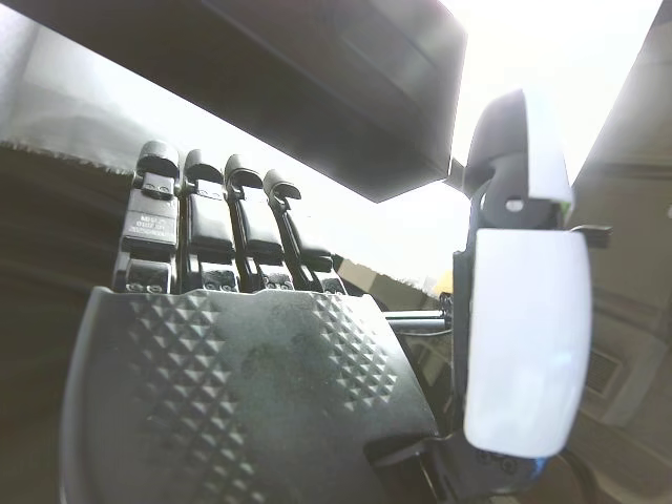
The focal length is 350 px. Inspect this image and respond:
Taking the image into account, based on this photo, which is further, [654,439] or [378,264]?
[654,439]

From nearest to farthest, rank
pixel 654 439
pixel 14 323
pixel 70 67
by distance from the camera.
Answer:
pixel 70 67 < pixel 14 323 < pixel 654 439

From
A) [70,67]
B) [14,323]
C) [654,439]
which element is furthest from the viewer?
[654,439]

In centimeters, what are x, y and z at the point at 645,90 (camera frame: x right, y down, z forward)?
(152.2, -94.9, 171.4)

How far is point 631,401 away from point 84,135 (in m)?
2.24

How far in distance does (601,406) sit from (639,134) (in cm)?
139.2

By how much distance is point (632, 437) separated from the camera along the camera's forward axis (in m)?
1.64

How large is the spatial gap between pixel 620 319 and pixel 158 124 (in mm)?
2094

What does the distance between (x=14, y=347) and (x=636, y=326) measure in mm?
2225

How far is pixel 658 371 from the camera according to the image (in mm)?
1601

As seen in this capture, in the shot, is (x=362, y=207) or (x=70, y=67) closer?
(x=70, y=67)

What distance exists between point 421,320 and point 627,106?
2.07 m

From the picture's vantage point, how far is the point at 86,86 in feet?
1.13

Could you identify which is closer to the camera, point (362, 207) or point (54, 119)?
point (54, 119)

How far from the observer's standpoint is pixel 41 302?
19.92 inches

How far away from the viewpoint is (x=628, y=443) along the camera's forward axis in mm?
1642

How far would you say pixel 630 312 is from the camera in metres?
1.69

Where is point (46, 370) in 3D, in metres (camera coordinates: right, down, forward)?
(-0.419, 0.130, 0.474)

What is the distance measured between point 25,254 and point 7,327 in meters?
0.11

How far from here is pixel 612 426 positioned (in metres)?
1.69

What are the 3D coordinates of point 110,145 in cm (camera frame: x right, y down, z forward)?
(-26.5, -14.8, 38.5)

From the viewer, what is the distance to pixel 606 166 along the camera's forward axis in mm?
1808

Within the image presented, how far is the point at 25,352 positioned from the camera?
1.523 ft
